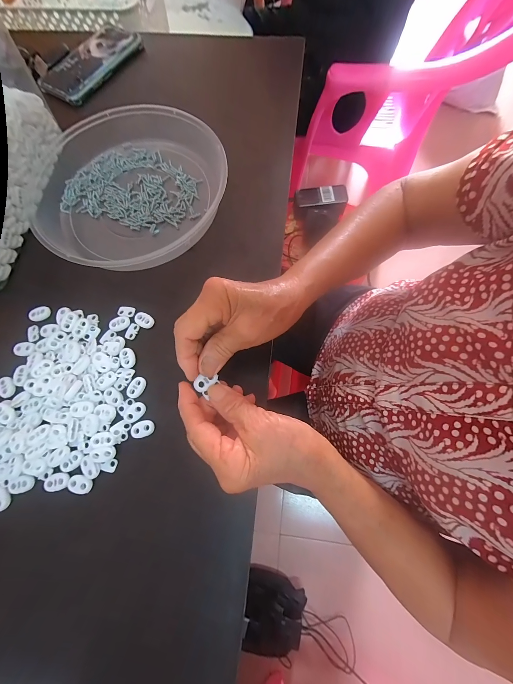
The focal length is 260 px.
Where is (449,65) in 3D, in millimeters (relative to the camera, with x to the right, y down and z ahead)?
(399, -571, 535)

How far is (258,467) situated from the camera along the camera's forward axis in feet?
0.587

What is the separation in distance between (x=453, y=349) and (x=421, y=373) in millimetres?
33

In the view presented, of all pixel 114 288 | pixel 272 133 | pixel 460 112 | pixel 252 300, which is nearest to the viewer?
pixel 252 300

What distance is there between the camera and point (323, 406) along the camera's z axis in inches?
14.28

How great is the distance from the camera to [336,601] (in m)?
0.845

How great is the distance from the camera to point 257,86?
1.334ft

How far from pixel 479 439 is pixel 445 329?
83 millimetres

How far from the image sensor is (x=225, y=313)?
0.200m

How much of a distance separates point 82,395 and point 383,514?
300mm

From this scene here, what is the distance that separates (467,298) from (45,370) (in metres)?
0.401

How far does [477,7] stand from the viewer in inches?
25.87

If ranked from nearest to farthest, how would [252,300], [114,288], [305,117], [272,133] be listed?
[252,300], [114,288], [272,133], [305,117]

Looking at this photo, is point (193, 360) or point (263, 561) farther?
point (263, 561)

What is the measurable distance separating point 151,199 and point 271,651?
1.189 meters

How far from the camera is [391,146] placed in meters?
0.804

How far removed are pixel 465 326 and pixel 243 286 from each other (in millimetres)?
170

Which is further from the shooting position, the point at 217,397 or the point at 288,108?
the point at 288,108

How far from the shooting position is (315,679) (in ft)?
2.569

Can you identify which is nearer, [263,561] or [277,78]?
[277,78]

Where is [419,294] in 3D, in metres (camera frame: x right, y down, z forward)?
(0.153, -0.044, 0.243)

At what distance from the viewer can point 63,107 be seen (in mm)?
409

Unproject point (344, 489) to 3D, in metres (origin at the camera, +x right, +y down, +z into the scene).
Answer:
(0.068, 0.115, 0.201)
